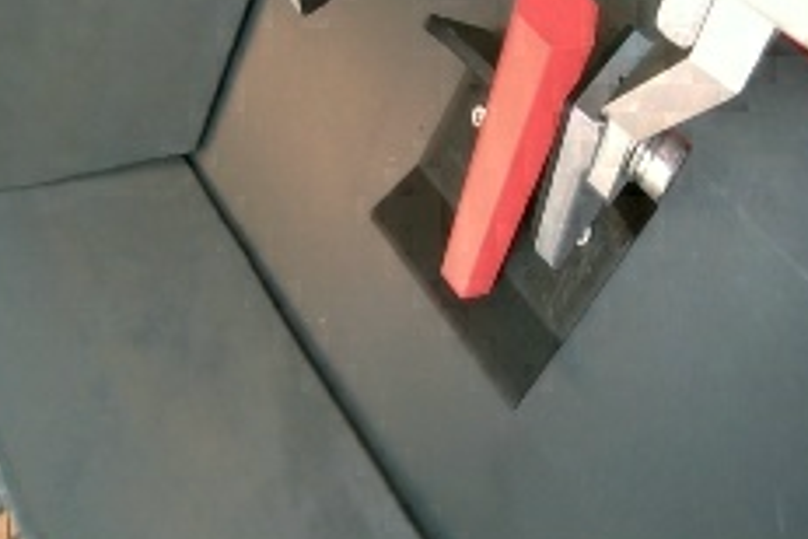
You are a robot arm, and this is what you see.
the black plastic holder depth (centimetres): 31.5
